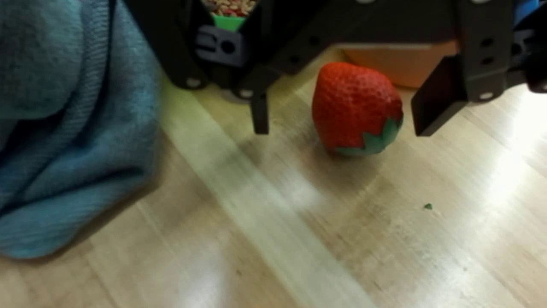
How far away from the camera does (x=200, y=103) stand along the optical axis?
0.646ft

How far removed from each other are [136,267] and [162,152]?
0.063 m

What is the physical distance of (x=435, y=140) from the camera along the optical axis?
182mm

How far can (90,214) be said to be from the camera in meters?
0.158

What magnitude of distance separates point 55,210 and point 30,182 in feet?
0.066

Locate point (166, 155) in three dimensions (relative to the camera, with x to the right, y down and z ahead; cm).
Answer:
(-6.4, 0.0, 18.3)

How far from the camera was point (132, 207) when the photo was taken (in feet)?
0.562

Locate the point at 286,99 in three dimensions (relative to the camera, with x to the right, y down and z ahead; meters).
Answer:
(0.007, -0.035, 0.197)

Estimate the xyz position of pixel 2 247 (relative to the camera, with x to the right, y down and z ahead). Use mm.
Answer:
(-130, 44, 150)

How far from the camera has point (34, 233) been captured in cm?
15.0

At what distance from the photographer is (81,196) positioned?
0.159 m

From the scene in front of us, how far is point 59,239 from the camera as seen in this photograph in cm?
15.4

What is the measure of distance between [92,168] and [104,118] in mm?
27

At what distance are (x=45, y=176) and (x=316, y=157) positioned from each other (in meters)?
0.140

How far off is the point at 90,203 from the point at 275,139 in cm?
10.3

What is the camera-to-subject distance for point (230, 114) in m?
0.193

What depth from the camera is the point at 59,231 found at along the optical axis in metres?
0.152
